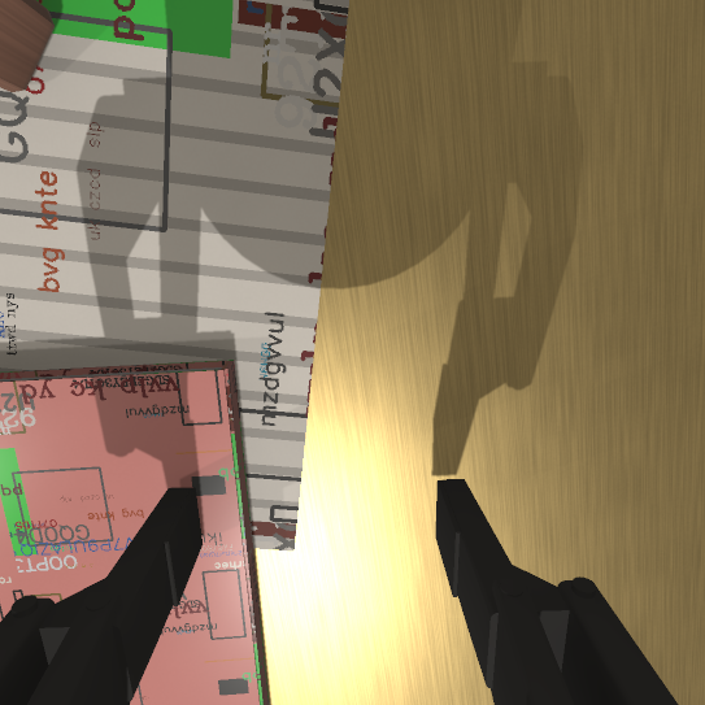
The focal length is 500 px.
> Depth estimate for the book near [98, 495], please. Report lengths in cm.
15.0
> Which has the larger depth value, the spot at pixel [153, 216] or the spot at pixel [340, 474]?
spot at pixel [340, 474]
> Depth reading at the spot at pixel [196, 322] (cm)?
15.1
